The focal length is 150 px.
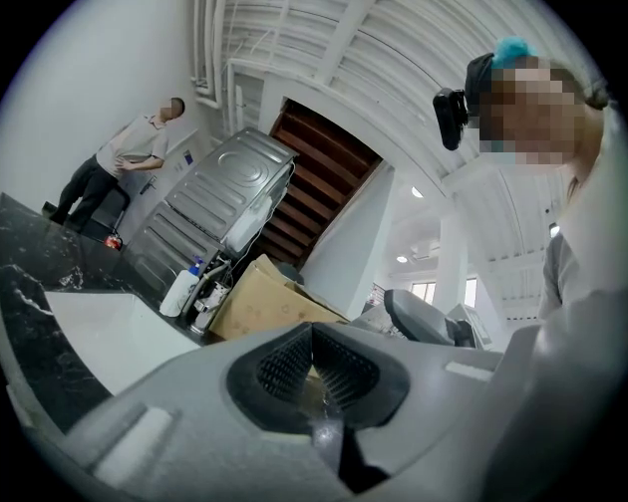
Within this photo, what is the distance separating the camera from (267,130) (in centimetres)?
162.4

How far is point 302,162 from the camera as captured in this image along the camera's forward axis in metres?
1.76

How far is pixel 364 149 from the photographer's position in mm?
1584

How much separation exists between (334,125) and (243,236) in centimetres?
169.1

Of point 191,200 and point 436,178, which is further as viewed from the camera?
point 436,178

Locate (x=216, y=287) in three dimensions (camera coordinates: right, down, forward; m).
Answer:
(-0.313, 0.118, 0.428)

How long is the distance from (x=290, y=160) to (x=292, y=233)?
138.3 centimetres

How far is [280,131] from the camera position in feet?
5.10

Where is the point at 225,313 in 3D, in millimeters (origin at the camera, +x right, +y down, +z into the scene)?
(-320, 228, 477)

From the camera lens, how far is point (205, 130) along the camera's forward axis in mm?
1848

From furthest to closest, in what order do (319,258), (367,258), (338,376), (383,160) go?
(319,258) → (383,160) → (367,258) → (338,376)

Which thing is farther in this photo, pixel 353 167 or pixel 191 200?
pixel 353 167

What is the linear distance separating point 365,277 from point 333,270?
51.4 cm

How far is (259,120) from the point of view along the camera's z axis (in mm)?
1503

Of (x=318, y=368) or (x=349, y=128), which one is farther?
(x=349, y=128)

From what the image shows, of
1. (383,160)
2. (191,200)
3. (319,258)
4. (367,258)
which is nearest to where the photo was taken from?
(191,200)

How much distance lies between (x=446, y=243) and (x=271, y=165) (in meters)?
1.88

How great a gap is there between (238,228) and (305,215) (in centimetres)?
145.5

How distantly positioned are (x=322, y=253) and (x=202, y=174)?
1.73 m

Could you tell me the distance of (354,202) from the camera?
215.7 centimetres

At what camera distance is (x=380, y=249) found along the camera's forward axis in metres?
1.05

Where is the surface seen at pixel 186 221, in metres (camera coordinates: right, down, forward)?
(-0.717, -0.166, 0.690)

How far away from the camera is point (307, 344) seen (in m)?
0.10
